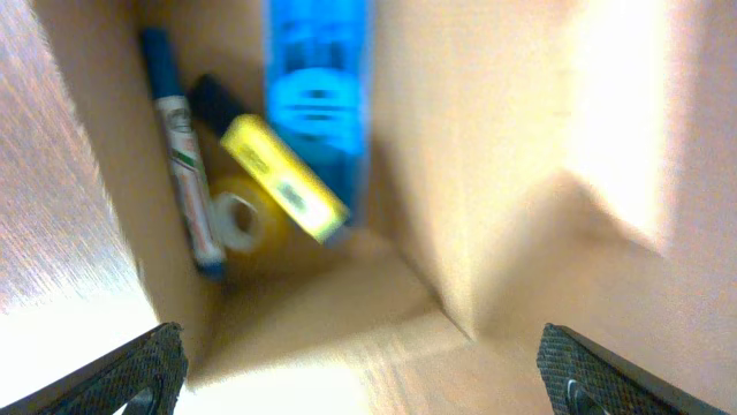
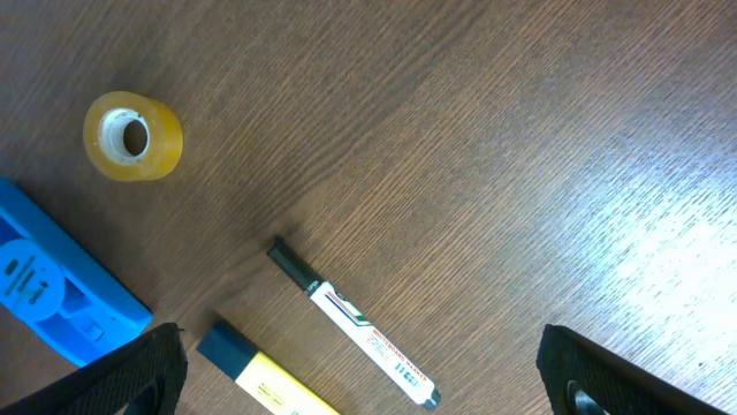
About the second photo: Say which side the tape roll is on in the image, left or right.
left
